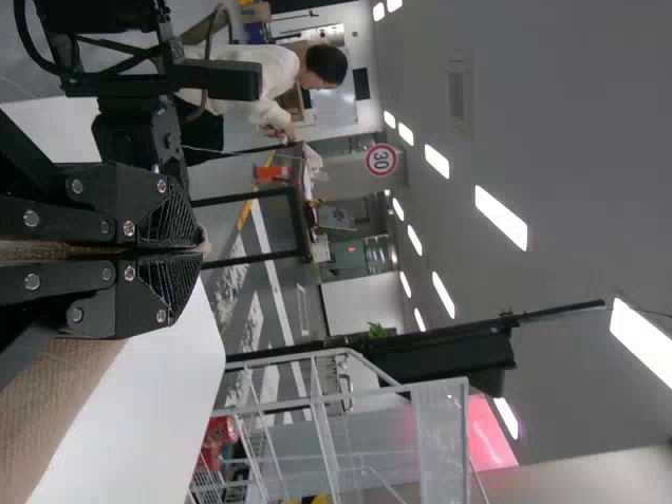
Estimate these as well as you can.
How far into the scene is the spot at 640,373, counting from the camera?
About 2.44 meters

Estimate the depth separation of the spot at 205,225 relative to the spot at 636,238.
About 1.10 meters

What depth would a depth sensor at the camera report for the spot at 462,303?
About 6.03 meters

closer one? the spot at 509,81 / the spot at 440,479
The spot at 440,479

